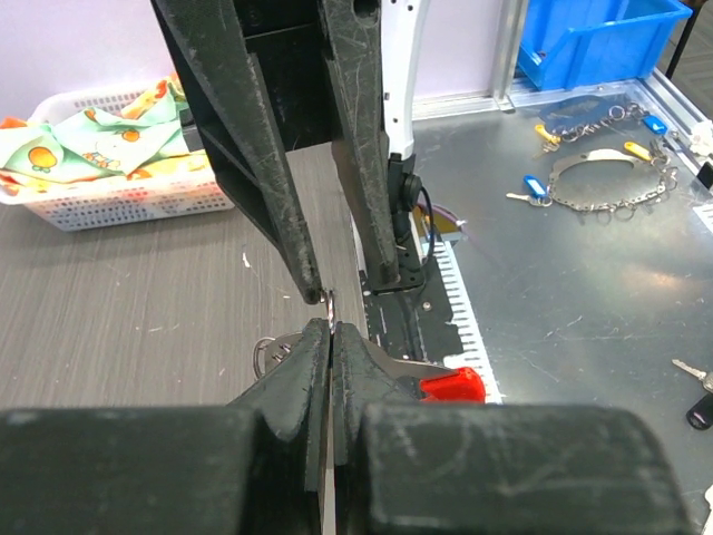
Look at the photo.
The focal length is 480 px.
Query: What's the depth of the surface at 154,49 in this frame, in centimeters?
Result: 74.0 centimeters, roughly.
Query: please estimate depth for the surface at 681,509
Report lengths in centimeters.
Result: Looks like 3.2 centimeters.
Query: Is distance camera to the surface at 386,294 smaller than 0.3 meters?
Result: No
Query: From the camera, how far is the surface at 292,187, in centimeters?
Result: That's 13.8 centimeters.
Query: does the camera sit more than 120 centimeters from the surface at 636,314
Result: No
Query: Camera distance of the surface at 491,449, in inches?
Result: It's about 1.3 inches away.
